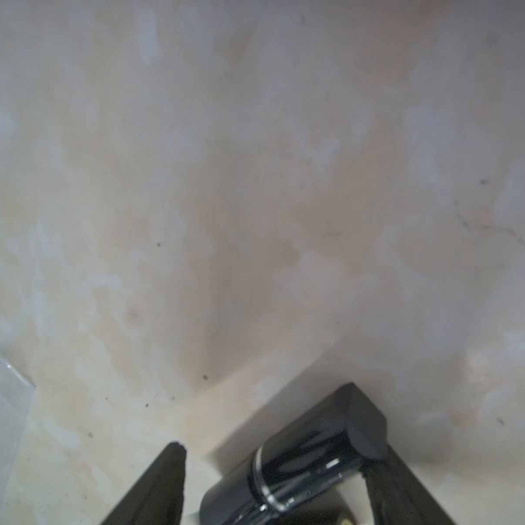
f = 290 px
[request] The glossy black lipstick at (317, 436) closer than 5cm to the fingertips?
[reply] yes
